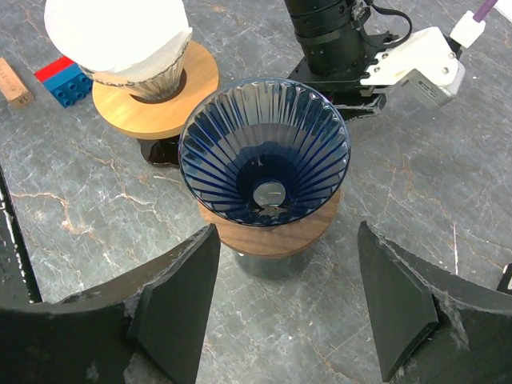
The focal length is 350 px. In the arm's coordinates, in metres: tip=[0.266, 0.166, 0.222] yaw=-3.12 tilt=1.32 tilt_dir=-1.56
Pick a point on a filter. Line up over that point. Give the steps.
Filter: pixel (264, 151)
Spot straight below the gripper: (282, 299)
Error right in the picture ~ -0.016 m
Error up in the picture ~ 0.082 m
Picture right, in the arm's axes = (cos(yaw), sin(yaw)) = (cos(-3.12), sin(-3.12)) = (-1.000, -0.022)
Picture up, in the arm's axes = (-sin(yaw), cos(yaw)) = (0.022, -1.000)
Move = error right * picture right + error up * picture up = -0.016 * (-1.000, -0.022) + 0.082 * (0.022, -1.000) = (0.018, -0.082) m
New position = tip + move = (0.266, 0.166) + (0.018, -0.082) = (0.284, 0.084) m
Distance to move = sqrt(0.018**2 + (-0.082)**2) = 0.084 m
Lined up before moving (within 0.02 m)? 0.084 >= 0.02, so no
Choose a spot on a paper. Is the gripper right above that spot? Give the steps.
Paper: pixel (108, 34)
Spot straight below the gripper: (282, 299)
Error right in the picture ~ -0.132 m
Error up in the picture ~ 0.165 m
Picture right, in the arm's axes = (cos(yaw), sin(yaw)) = (cos(-3.12), sin(-3.12)) = (-1.000, -0.022)
Picture up, in the arm's axes = (-sin(yaw), cos(yaw)) = (0.022, -1.000)
Move = error right * picture right + error up * picture up = -0.132 * (-1.000, -0.022) + 0.165 * (0.022, -1.000) = (0.136, -0.162) m
New position = tip + move = (0.266, 0.166) + (0.136, -0.162) = (0.402, 0.004) m
Distance to move = sqrt(0.136**2 + (-0.162)**2) = 0.212 m
Lined up (within 0.02 m)? 0.212 >= 0.02, so no
